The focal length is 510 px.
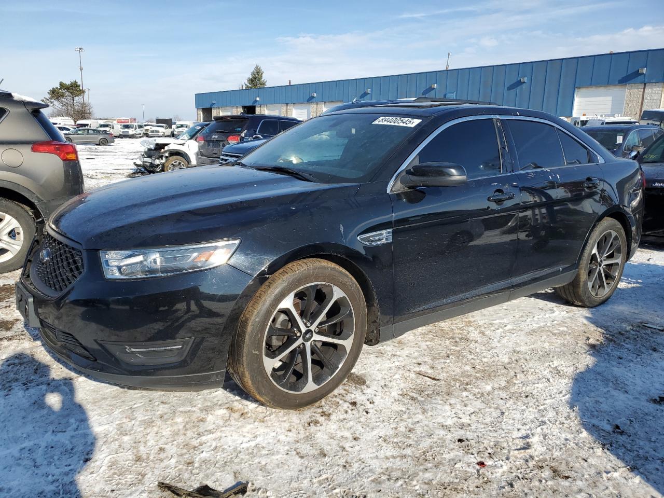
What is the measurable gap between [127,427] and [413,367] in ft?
5.71

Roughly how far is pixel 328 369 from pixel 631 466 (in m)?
1.54

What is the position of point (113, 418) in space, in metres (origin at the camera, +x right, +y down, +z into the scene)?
(-1.13, 0.88, 2.64)

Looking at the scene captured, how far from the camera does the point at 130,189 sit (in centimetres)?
324

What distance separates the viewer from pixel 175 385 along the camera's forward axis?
8.06 feet

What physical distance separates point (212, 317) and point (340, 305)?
75cm

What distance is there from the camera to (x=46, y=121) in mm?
5184

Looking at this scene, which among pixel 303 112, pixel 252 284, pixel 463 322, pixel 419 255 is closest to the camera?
pixel 252 284

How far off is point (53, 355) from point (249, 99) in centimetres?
5076

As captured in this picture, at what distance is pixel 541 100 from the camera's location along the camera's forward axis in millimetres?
30469

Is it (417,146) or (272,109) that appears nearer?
(417,146)

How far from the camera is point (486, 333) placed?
12.9 ft

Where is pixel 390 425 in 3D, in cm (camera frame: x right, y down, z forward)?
(31, 92, 267)

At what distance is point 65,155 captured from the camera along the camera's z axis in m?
5.05

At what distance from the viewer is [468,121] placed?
358 cm

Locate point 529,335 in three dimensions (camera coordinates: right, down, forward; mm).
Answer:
(1517, 664, 3922)

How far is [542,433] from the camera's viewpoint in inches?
104

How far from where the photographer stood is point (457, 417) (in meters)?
2.76

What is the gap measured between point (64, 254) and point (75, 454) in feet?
3.23

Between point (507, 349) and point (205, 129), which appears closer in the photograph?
point (507, 349)

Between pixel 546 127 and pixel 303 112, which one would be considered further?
pixel 303 112

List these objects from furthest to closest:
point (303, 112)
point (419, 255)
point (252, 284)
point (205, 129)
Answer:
point (303, 112) > point (205, 129) > point (419, 255) > point (252, 284)

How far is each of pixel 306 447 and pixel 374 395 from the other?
0.62m
